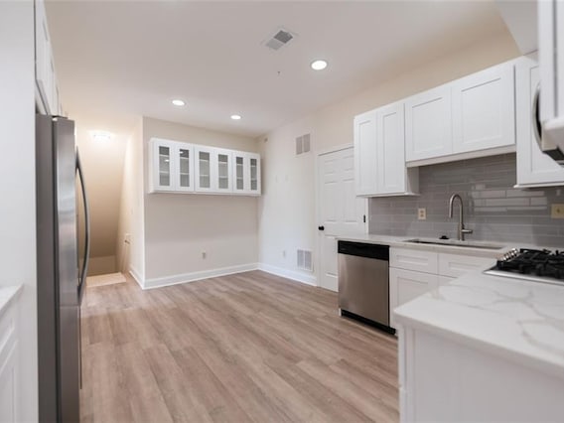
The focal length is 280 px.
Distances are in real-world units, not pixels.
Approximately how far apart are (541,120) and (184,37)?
8.80 ft

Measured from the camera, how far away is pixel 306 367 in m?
2.11

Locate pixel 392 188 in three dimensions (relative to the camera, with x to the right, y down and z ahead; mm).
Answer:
(1142, -240, 2852)

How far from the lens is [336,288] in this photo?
4.00 meters

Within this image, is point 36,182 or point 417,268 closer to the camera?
point 36,182

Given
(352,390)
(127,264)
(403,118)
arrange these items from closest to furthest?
(352,390)
(403,118)
(127,264)

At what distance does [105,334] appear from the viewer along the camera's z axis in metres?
2.77

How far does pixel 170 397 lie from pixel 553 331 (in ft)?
6.68

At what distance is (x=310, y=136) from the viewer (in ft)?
14.5

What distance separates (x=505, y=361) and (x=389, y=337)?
214 centimetres

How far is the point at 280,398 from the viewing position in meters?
1.78

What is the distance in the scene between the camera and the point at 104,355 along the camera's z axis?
2367 mm

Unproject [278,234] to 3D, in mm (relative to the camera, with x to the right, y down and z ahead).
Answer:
(-60, 431, 5138)

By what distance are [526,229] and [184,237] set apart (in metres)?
4.46

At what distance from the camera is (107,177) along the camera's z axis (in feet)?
19.4

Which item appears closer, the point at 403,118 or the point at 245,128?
the point at 403,118

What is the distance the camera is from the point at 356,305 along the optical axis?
2.86 meters

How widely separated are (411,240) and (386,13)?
77.1 inches

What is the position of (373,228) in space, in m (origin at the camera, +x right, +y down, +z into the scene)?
(1.13, 0.21, 3.40)

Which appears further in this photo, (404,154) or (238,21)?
(404,154)

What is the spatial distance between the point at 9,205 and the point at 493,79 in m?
3.18

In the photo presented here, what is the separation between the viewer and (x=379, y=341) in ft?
8.14

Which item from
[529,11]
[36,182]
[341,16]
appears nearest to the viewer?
[529,11]
